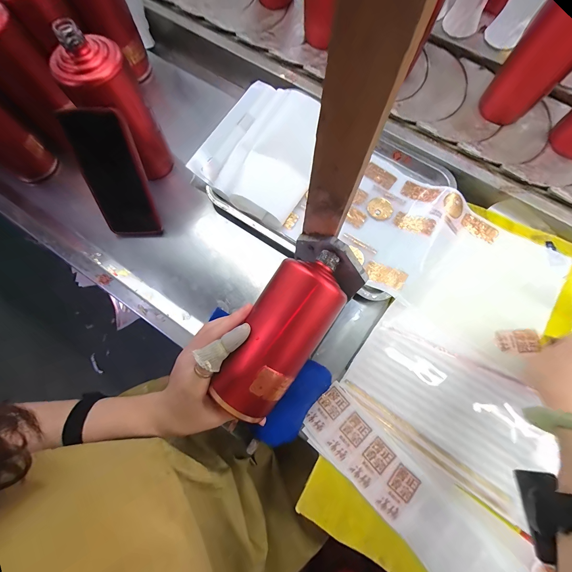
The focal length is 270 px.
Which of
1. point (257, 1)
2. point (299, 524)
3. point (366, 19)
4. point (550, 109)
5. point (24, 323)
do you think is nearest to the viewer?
point (366, 19)

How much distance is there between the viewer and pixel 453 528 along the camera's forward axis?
12.55 inches

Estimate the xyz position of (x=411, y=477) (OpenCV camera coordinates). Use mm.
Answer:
(157, 239, 334)

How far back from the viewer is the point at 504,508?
32.5 cm

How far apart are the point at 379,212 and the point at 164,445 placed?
0.43m

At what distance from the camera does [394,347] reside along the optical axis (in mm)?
380

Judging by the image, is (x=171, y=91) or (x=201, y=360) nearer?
(x=201, y=360)

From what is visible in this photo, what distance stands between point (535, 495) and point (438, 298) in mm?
227

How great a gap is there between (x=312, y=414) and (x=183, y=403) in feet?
0.55

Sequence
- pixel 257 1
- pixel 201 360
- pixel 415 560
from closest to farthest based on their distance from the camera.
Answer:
pixel 201 360, pixel 415 560, pixel 257 1

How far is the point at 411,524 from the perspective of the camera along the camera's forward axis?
318mm

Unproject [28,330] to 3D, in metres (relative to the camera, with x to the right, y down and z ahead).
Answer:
(-1.033, 0.179, 1.076)

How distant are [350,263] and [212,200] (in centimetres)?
25.2

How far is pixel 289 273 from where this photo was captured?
28.2 centimetres

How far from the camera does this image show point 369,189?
17.67 inches

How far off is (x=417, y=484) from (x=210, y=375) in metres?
0.29

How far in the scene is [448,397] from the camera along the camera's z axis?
1.184 ft

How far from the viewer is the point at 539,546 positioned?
24.1 centimetres

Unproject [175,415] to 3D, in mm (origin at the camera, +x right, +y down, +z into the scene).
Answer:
(-120, 141, 292)

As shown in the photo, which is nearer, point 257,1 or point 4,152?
point 4,152

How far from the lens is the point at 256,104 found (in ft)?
1.49

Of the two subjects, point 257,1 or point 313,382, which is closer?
point 313,382

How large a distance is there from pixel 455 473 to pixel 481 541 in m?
0.07
